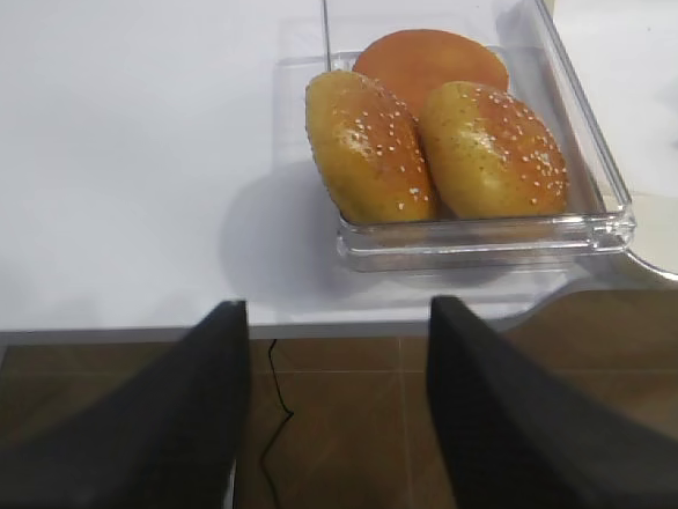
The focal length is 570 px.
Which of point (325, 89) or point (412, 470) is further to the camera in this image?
point (412, 470)

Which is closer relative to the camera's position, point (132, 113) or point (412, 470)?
point (132, 113)

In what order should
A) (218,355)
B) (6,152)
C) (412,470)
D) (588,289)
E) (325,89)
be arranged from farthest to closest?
(412,470) > (6,152) > (588,289) > (325,89) > (218,355)

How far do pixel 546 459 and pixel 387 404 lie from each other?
45.06 inches

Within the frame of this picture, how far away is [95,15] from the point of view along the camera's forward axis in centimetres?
41.5

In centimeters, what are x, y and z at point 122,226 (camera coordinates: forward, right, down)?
(31.5, -12.1, -1.6)

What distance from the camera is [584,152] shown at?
11.81 inches

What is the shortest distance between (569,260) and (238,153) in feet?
0.64

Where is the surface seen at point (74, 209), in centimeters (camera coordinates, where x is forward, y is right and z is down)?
(32.1, -15.0, -2.5)

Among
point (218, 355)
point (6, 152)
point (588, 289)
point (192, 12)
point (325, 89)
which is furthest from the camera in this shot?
point (192, 12)

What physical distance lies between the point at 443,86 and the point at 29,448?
25.7cm

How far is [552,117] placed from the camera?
14.21 inches

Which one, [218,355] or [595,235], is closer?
[218,355]

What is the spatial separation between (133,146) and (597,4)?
0.34 m

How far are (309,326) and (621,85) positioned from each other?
26.1cm

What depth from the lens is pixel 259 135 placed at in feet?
1.15

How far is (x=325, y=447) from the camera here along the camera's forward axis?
112.7 centimetres

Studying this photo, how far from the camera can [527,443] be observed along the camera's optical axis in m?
0.07

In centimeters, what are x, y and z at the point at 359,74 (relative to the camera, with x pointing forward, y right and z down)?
(27.7, 1.0, -8.9)

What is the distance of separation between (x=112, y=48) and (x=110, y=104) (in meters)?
0.06

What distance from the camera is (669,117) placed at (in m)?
0.35

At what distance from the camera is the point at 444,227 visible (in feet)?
0.82

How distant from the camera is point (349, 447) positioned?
112.6 cm
